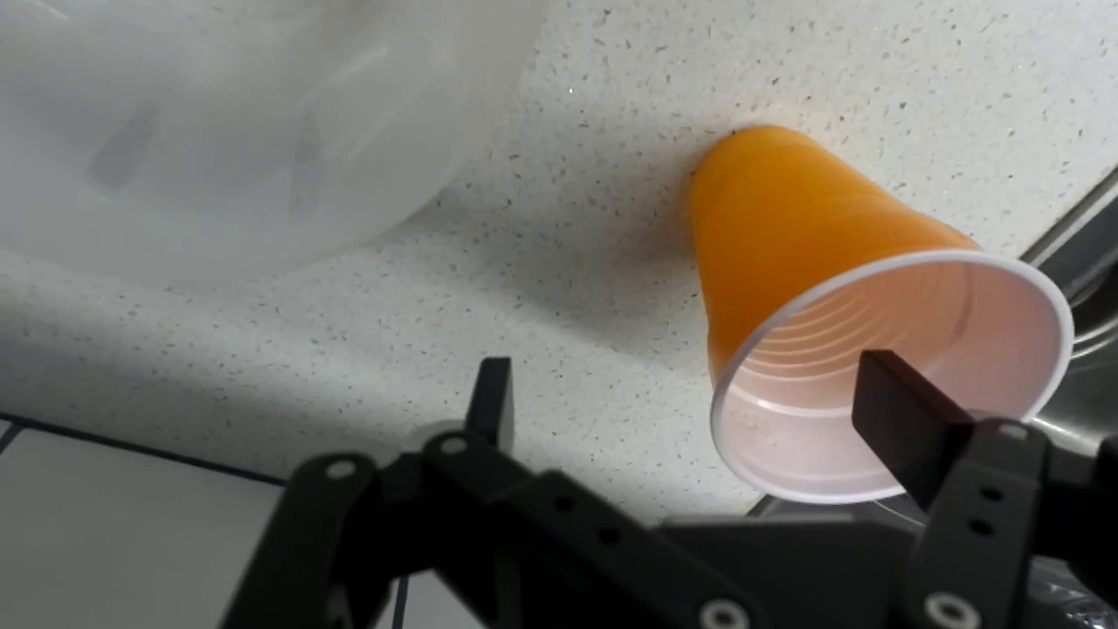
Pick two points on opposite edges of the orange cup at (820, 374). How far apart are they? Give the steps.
Real size ≈ 9.6 cm
Opposite edges: (756, 487), (915, 211)
Size in pixels = sqrt((915 - 756)^2 + (487 - 211)^2) = 319 px
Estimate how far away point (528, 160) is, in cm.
25.5
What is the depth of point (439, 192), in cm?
26.3
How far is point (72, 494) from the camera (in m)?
0.310
